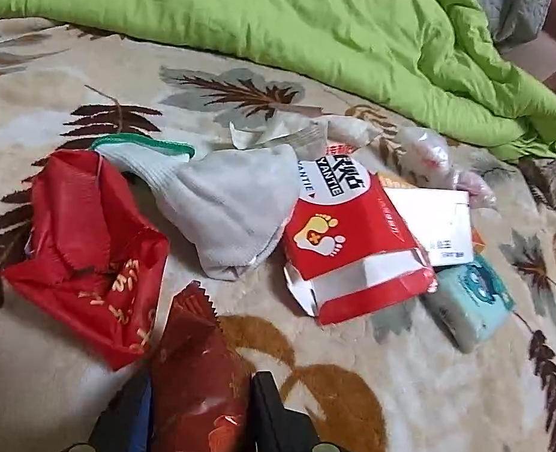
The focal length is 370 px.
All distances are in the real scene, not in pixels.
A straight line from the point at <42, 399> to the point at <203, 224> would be 9.3 cm long.
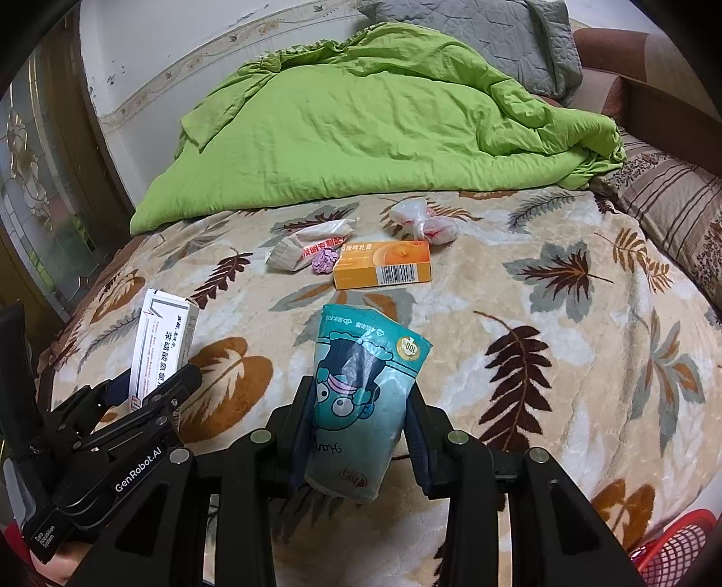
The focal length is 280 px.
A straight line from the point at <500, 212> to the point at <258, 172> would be 46.7 cm long.
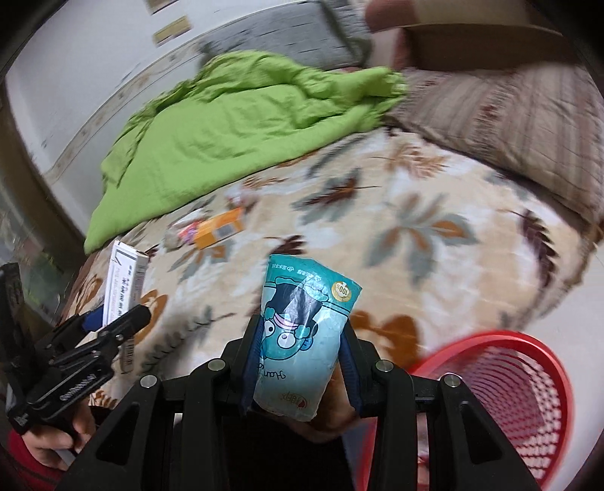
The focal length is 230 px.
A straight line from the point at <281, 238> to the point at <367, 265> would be 14.4 cm long.
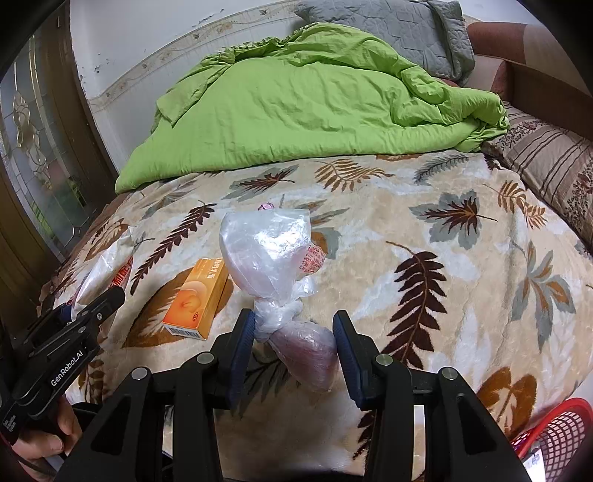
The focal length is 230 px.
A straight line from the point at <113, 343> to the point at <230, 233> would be 25.9 cm long.
